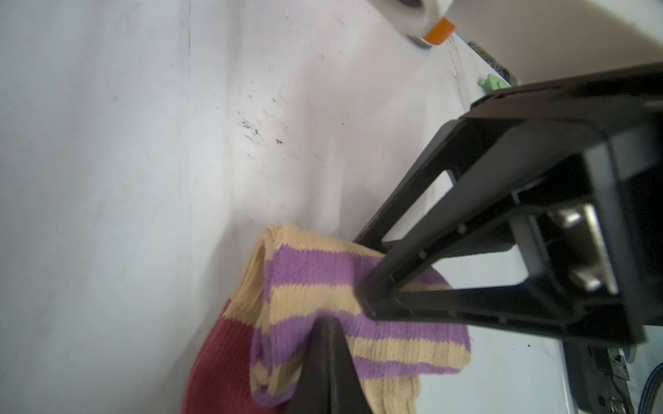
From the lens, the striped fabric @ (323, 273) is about nine centimetres away.
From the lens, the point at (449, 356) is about ten centimetres away.
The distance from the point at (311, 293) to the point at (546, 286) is eight centimetres.
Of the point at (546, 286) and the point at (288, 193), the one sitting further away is the point at (288, 193).
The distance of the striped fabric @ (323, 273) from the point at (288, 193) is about five centimetres.
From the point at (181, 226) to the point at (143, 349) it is four centimetres.
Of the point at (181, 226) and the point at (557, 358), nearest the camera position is the point at (181, 226).
